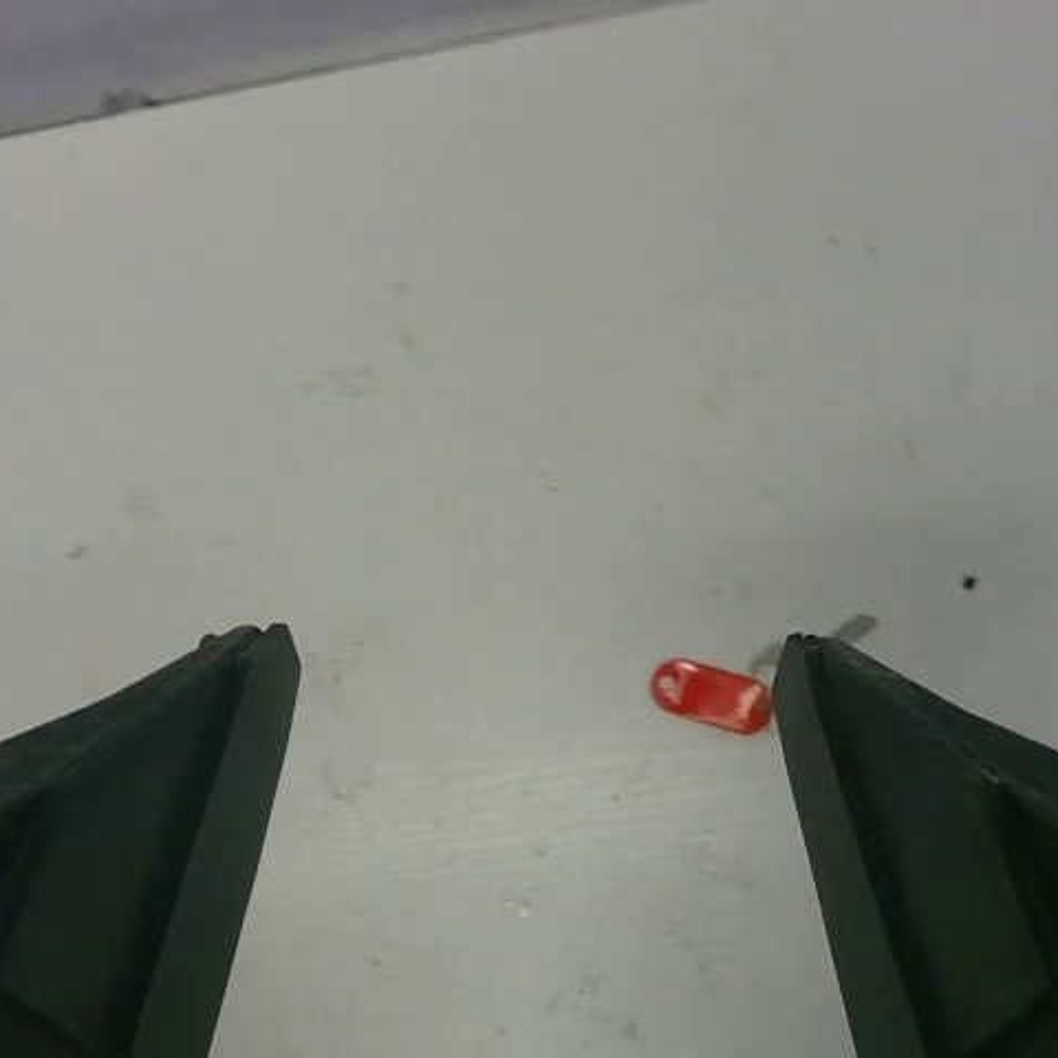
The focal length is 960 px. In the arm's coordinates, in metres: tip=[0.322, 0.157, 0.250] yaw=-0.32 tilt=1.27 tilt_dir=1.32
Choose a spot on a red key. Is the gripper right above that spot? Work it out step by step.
Red key: at (704, 693)
Spot straight below the gripper: (681, 809)
Offset right in the image ≈ 0.012 m
Offset up in the image ≈ 0.044 m
Image right, in the arm's axes = (cos(yaw), sin(yaw)) = (cos(-0.32), sin(-0.32)) = (0.949, -0.315)
Image up, in the arm's axes = (-sin(yaw), cos(yaw)) = (0.315, 0.949)
Move = offset right * image right + offset up * image up = 0.012 * (0.949, -0.315) + 0.044 * (0.315, 0.949) = (0.025, 0.038) m
Goal = tip + move = (0.322, 0.157) + (0.025, 0.038) = (0.347, 0.195) m
Length of the move = sqrt(0.025^2 + 0.038^2) = 0.045 m
Lined up (within 0.02 m)? 0.045 >= 0.02, so no
